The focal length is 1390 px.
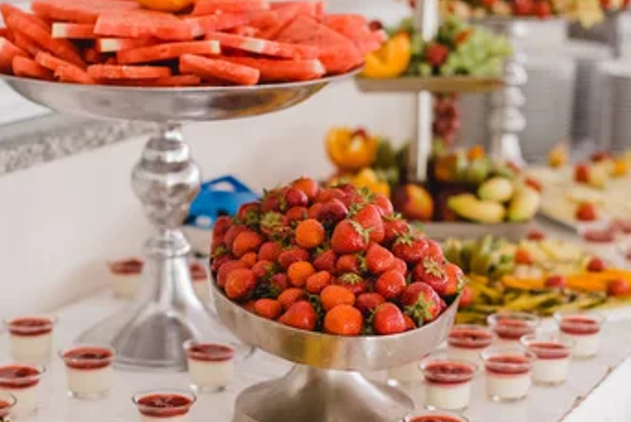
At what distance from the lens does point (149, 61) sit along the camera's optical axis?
173 centimetres

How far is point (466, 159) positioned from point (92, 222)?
0.81m

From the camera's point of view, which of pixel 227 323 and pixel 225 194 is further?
pixel 225 194

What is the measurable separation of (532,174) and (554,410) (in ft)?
4.44

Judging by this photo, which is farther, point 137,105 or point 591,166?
point 591,166

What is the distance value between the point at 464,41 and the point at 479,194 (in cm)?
29

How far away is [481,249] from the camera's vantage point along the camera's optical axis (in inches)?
88.8

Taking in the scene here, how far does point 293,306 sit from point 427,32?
4.28 feet

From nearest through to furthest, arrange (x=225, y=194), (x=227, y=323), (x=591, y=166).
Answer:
1. (x=227, y=323)
2. (x=225, y=194)
3. (x=591, y=166)

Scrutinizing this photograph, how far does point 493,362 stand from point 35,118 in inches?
32.9

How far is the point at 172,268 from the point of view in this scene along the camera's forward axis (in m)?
1.96

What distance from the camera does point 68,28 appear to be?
1732 mm

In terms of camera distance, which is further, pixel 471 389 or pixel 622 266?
pixel 622 266

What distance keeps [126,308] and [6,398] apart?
41 centimetres

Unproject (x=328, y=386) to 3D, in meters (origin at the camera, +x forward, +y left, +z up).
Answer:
(1.63, -0.02, -0.21)

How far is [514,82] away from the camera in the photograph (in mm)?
3097

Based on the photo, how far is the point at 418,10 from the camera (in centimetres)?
273

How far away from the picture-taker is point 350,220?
155 cm

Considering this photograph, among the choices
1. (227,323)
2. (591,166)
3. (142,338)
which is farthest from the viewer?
(591,166)

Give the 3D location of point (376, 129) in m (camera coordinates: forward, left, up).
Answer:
(3.39, -0.15, 0.20)

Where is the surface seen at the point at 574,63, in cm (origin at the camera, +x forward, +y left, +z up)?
(368, -68, 39)

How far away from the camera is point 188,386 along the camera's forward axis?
6.05 ft

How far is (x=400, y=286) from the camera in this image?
1523mm
